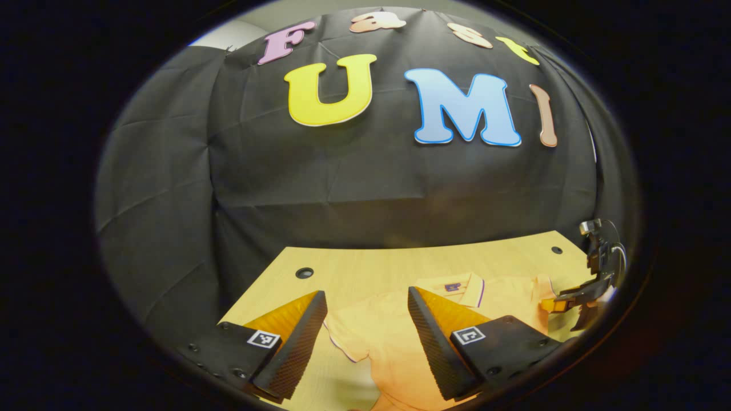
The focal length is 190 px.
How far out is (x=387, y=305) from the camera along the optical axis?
0.355 metres

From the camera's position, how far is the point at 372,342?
0.256 meters

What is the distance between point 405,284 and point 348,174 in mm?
402

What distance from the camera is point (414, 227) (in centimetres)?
58.6

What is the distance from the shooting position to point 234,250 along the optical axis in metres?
0.711

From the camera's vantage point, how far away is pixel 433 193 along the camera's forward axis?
21.64 inches

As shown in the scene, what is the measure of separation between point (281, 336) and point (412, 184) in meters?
0.548

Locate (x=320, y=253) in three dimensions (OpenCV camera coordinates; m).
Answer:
(-0.150, 0.170, 0.594)

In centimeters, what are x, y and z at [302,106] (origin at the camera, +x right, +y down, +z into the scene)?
(-21.6, -40.7, 51.2)

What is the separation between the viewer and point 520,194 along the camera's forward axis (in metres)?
0.456

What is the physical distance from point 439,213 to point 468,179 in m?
0.162

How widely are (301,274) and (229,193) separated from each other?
538mm

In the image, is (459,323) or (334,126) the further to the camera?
(334,126)

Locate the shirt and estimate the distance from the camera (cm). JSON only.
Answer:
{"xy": [382, 331], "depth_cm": 28.3}

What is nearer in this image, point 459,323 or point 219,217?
point 459,323

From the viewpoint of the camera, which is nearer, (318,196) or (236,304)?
(236,304)

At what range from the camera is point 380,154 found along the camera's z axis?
544mm

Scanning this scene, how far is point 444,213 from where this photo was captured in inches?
22.07
